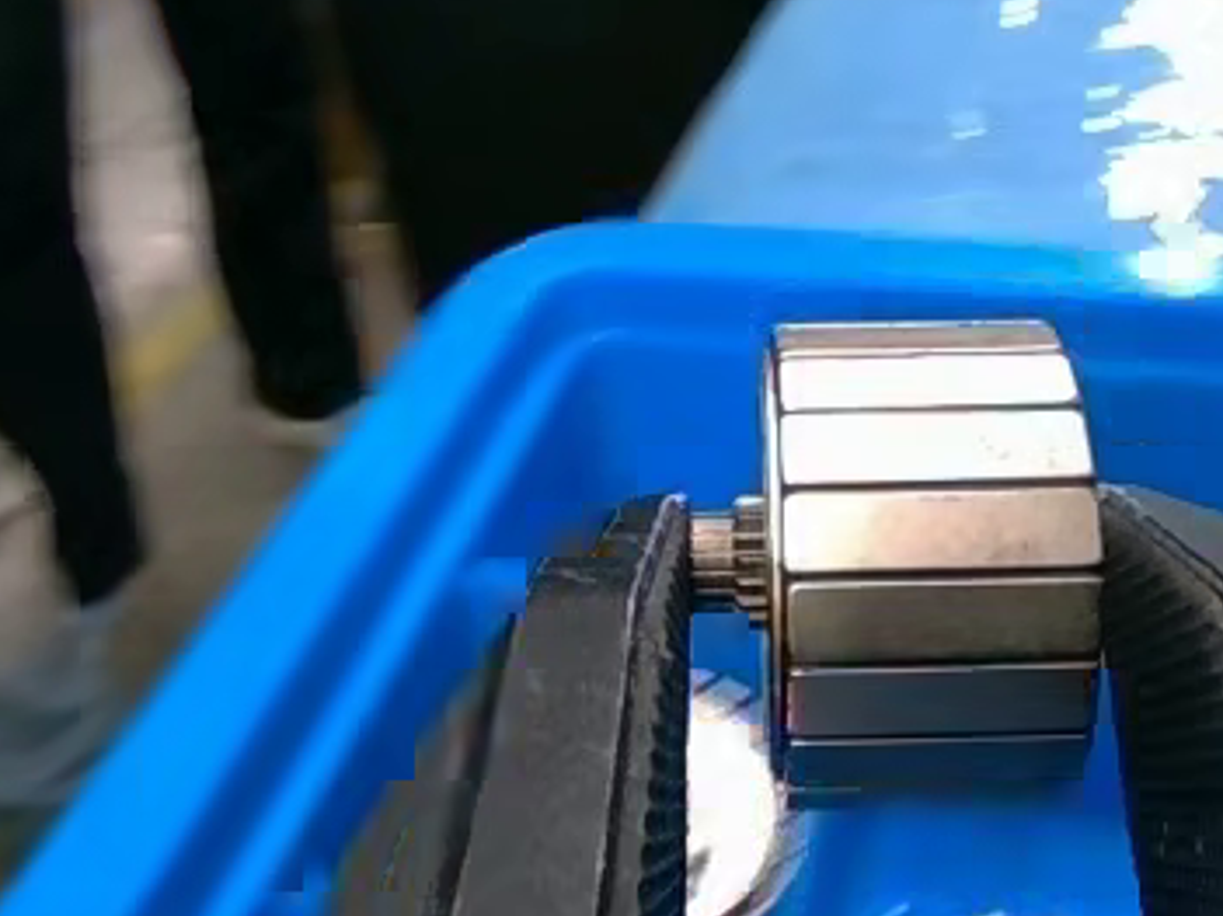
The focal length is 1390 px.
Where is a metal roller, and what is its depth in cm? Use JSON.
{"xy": [914, 555], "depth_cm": 9.1}
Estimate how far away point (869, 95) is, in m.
0.378
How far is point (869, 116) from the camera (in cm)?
36.7
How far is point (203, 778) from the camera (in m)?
0.136
